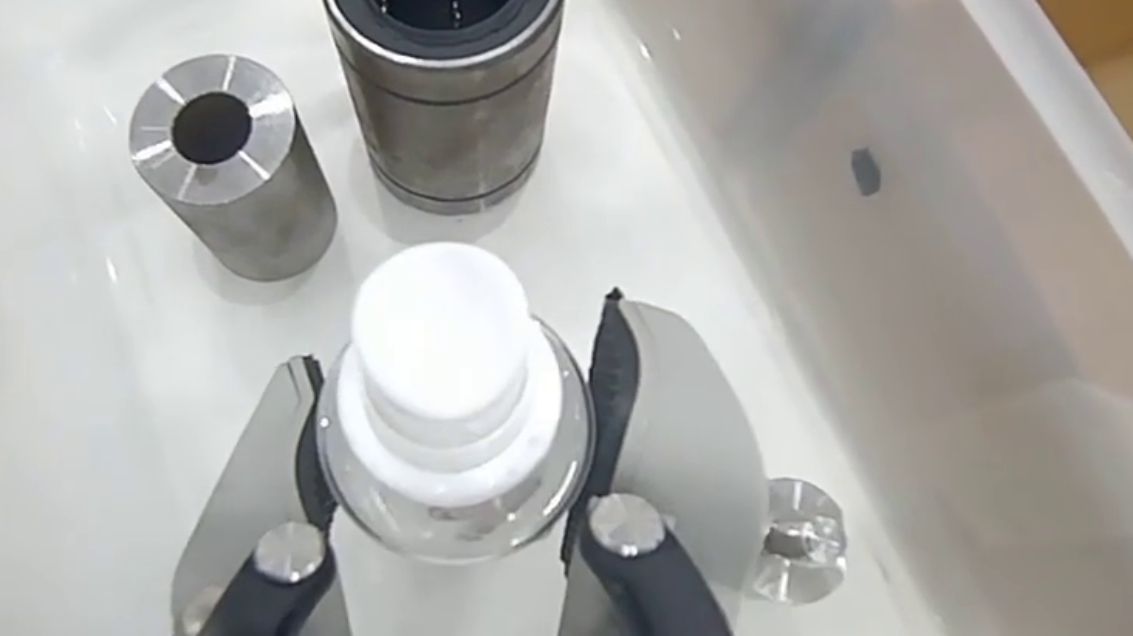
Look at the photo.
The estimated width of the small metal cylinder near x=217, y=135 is 3.4 cm.
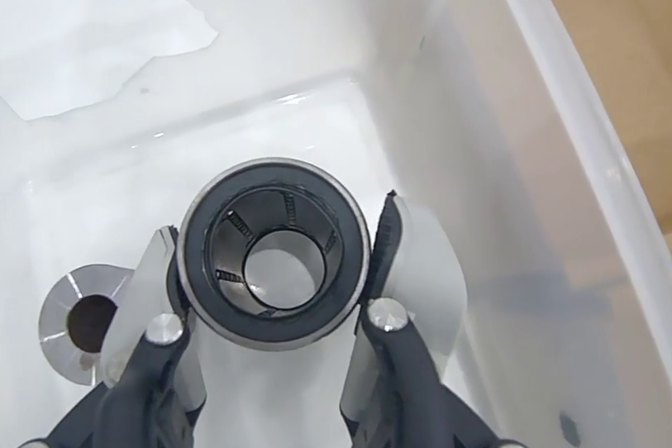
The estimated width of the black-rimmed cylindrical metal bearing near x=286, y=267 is 4.9 cm.
